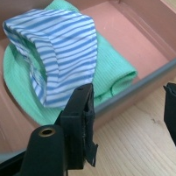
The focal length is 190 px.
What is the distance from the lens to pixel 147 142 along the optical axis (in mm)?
215

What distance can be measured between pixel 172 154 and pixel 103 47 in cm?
15.2

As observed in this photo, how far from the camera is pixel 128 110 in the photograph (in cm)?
23.3

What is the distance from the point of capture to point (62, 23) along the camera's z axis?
9.83 inches

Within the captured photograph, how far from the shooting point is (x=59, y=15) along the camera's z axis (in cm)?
25.3

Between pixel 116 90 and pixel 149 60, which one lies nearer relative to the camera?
pixel 116 90

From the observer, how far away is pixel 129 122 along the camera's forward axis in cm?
22.6

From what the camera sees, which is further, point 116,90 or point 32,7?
point 32,7

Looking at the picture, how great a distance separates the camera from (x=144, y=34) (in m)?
0.287

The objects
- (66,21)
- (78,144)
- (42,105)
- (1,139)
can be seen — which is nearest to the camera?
(78,144)

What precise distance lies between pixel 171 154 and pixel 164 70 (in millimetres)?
109

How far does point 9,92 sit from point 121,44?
16.3 centimetres

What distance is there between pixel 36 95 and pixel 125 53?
13.3 centimetres

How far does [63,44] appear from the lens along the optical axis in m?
0.242

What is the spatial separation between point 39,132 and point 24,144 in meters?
0.155

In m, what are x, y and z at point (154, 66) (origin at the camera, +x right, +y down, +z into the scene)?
(0.094, -0.031, 0.259)

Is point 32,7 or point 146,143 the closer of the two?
point 146,143

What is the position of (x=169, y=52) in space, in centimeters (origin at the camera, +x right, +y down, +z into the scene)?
(12.2, -5.4, 27.1)

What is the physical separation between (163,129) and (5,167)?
7.78 inches

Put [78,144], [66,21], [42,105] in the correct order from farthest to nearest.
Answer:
[66,21], [42,105], [78,144]

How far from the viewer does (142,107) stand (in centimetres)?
23.5

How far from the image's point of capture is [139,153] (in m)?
0.209

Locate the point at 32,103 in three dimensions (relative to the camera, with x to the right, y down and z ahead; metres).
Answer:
(-0.061, 0.018, 0.226)
